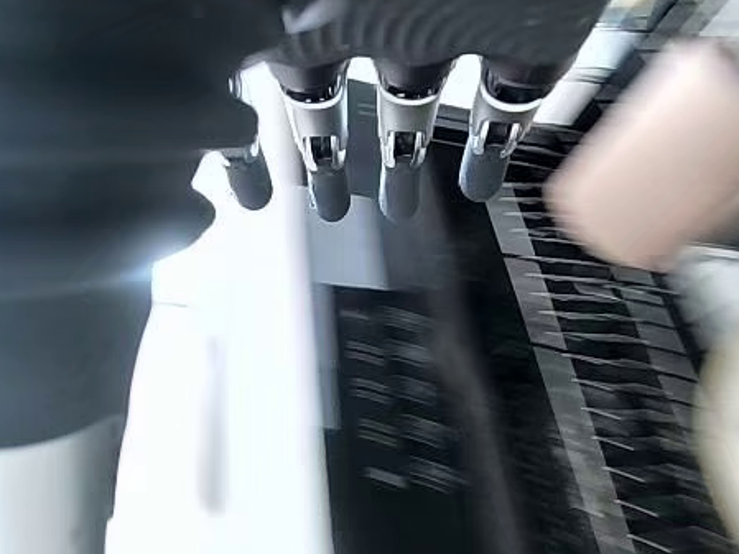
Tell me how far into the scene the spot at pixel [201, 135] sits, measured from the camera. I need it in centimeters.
Estimated at 5.8 centimeters.
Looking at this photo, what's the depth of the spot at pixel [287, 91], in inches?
Looks like 5.0 inches.
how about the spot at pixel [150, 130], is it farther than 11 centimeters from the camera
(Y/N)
N
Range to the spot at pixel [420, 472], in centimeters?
Roughly 32.8 centimeters from the viewpoint.
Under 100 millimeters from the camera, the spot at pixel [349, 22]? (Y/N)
Y
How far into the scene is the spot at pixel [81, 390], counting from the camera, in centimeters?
7.7 centimeters.
